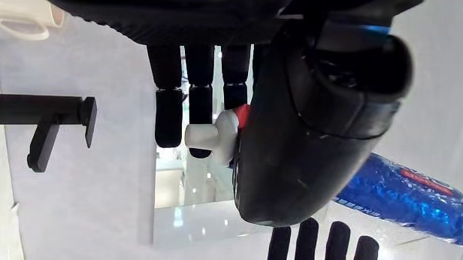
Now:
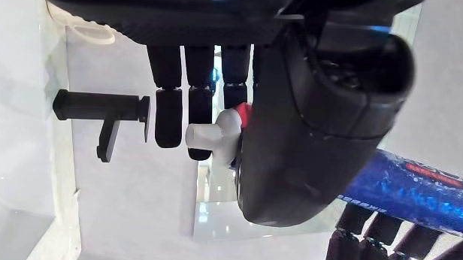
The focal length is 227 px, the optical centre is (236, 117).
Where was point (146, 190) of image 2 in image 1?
[98, 199]
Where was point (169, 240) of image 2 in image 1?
[126, 251]
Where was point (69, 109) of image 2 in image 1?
out of view
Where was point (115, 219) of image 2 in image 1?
[62, 233]
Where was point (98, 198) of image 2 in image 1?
[41, 212]
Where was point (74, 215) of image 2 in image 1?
[12, 231]
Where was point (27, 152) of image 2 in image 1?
out of view
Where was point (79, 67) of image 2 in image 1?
[11, 66]
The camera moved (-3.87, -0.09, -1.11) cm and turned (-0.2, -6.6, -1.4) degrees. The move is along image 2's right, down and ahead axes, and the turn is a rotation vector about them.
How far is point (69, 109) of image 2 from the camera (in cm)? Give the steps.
Same point in image 1: out of view, so can't triangulate
Estimated depth ≈ 43.9 cm
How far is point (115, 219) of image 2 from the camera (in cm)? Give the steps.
Same point in image 1: (62, 233)
Lens distortion: small
Without the rotation = (62, 233) rotated by (0.2, 6.6, 1.4) degrees = (98, 220)
Shift in x = 98 - 115 = -17 px
Pixels from centre = 98 - 236 = -138 px
Depth = (focal length * move right - pixels from centre * move ahead) / shift = (227 * (-3.87) - (-138) * (-1.11)) / (-17) = (-878.49 - 153.18) / (-17) = -1031.67 / (-17) = 60.7 cm
